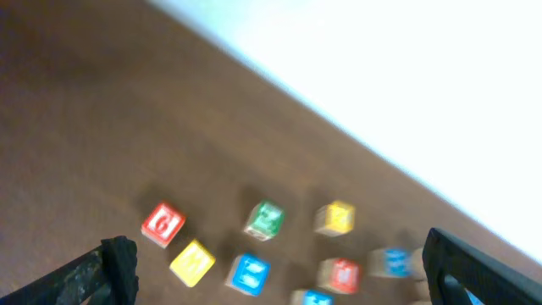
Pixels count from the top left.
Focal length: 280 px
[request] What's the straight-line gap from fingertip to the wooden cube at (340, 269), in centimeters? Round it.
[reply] 26
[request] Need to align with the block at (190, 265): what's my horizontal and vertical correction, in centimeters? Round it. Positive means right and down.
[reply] [-8, 14]
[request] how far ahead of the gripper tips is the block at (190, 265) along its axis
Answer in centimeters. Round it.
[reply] 12
